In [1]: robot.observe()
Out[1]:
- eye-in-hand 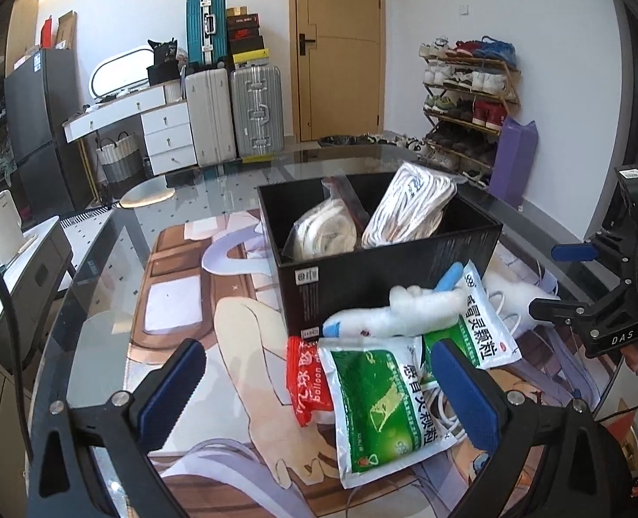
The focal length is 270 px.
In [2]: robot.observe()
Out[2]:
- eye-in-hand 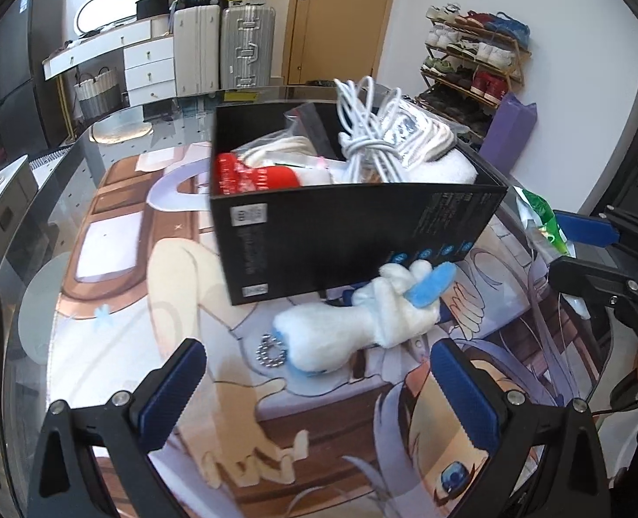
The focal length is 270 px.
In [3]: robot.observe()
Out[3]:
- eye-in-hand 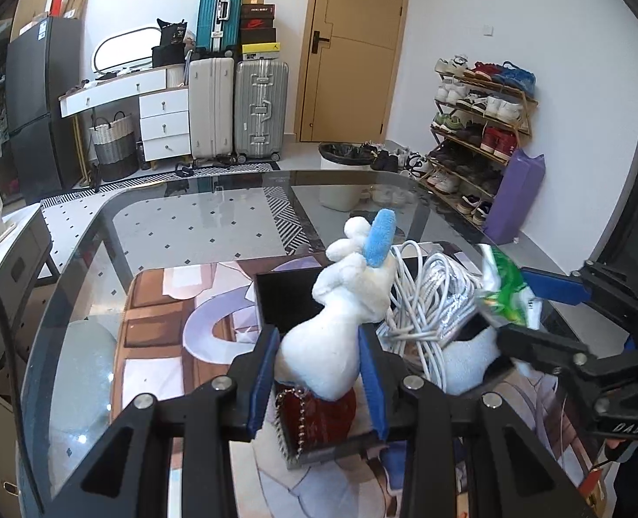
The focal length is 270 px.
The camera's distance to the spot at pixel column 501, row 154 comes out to 114.9 centimeters.
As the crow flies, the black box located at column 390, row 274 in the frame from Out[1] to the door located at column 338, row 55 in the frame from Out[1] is 256.8 centimeters.
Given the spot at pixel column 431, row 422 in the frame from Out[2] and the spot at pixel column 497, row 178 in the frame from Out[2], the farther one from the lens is the spot at pixel column 497, row 178 in the frame from Out[2].
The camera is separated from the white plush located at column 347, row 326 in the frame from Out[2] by 12.1 centimeters.
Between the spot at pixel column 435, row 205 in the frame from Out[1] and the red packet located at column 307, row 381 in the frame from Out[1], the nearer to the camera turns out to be the red packet located at column 307, row 381 in the frame from Out[1].
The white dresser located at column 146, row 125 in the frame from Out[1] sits 139.8 centimeters from the camera.
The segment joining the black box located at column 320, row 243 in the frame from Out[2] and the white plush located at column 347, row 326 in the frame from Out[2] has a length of 4.1 centimeters.
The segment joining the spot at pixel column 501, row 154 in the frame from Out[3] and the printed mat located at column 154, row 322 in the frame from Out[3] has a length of 161.9 centimeters.
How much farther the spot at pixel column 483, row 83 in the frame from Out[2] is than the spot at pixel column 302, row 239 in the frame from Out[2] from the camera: 92.8 centimeters.
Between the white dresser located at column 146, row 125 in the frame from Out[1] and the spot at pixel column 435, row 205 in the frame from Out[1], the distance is 195.6 centimeters.
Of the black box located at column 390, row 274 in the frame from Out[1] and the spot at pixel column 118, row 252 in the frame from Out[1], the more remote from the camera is the spot at pixel column 118, row 252 in the frame from Out[1].
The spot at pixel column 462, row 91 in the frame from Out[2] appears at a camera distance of 118.4 centimeters.
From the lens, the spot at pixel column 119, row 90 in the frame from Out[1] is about 131.2 centimeters away.
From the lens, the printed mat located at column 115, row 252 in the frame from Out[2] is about 15.6 centimeters away.
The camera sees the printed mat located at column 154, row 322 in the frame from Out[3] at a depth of 21.5 centimeters.
